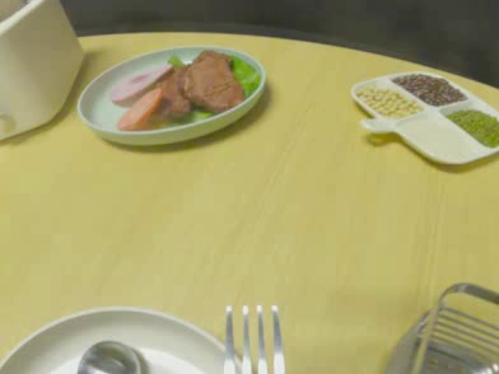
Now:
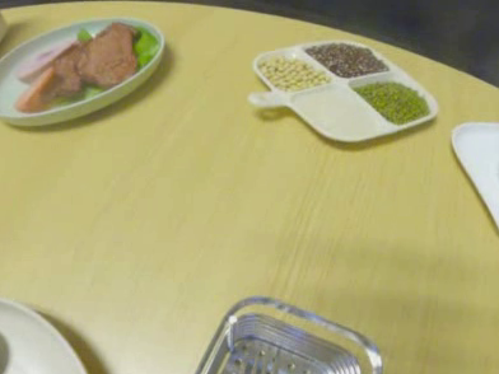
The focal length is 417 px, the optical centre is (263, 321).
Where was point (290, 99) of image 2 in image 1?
[396, 126]
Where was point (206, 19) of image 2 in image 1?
[289, 51]
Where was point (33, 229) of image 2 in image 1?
[161, 246]
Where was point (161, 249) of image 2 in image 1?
[303, 265]
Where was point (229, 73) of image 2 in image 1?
[330, 101]
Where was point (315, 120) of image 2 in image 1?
[421, 144]
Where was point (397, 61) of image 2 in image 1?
[470, 90]
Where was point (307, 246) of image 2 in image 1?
[438, 259]
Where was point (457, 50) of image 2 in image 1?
out of view
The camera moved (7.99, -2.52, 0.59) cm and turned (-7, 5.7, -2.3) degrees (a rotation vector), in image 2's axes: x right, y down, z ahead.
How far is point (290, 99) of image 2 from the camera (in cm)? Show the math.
Match in image 1: (396, 126)
Lens distortion: too large to triangulate
Depth by eye ≈ 33.2 cm
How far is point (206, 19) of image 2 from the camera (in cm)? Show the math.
Match in image 1: (289, 51)
Lens distortion: too large to triangulate
Depth by eye ≈ 39.2 cm
